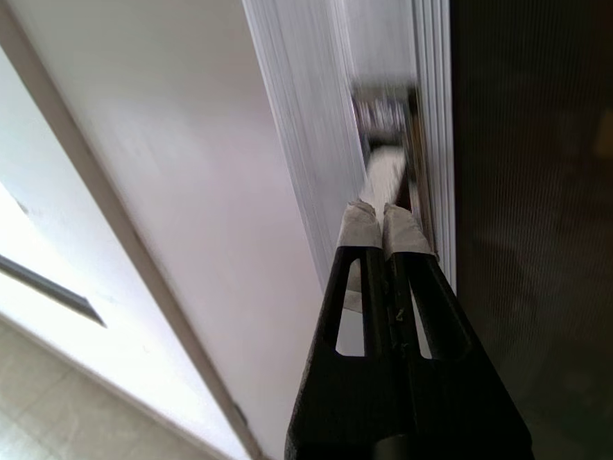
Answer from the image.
Query: Please tell me the depth of point <149, 62> as seen from the camera.
Result: Approximately 60.5 cm.
Query: Distance from camera: which is greater, point <306, 311> or point <128, 222>?
Result: Point <128, 222>.
Query: I need the actual distance from point <128, 222> to point <306, 311>, not the on-screen one.
Result: Approximately 45.0 cm.
Query: Not the pixel distance, the real one: how far is point <95, 346> from point <59, 348>?
Result: Approximately 60.4 cm.
Query: Kindly provide the distance between point <94, 245> and point <247, 125>.
Result: Approximately 65.3 cm.
Query: Depth reading at point <59, 348>?
Result: Approximately 218.3 cm.
Query: Which sits closer to the camera, point <94, 245> or point <247, 125>, in this frame?
Result: Point <247, 125>.
Query: Under 220 cm from the camera, point <95, 346>?
Result: Yep.
